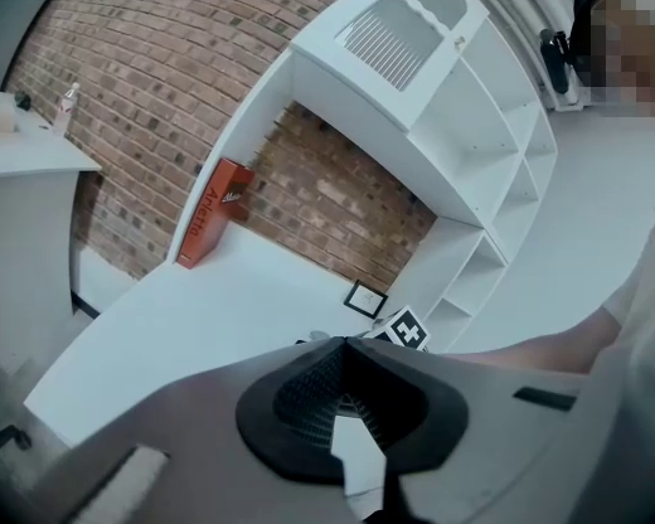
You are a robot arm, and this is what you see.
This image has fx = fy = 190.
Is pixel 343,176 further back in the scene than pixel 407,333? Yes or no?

Yes

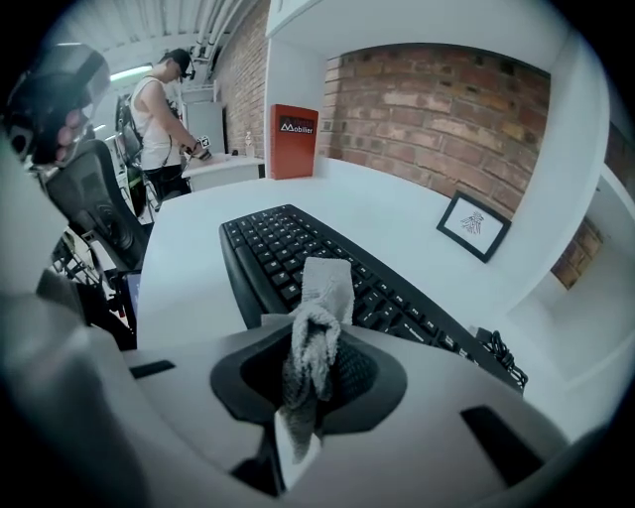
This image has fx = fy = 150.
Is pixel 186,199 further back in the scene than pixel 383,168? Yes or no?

No

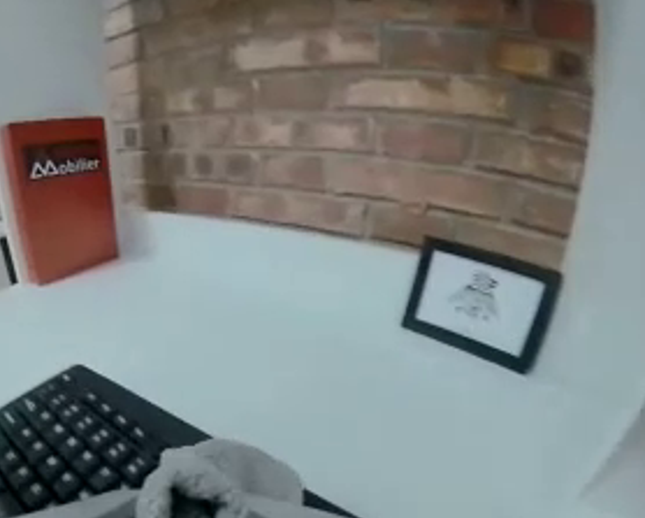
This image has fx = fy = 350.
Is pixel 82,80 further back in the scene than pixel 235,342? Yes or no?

Yes

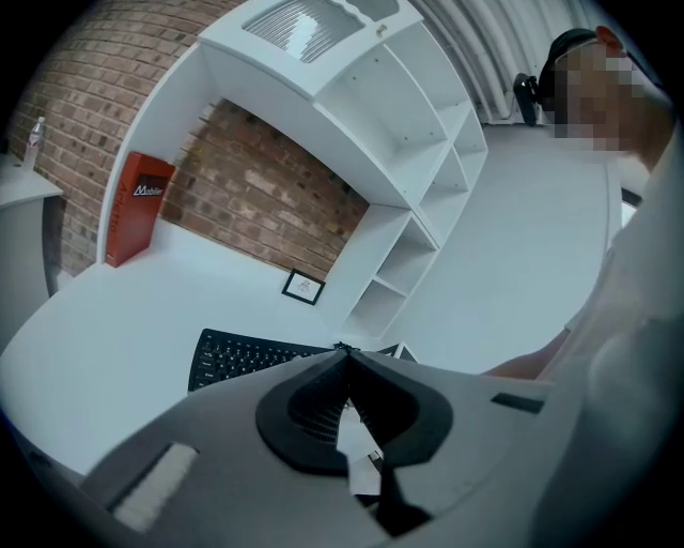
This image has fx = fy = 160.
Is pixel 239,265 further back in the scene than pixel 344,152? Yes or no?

Yes

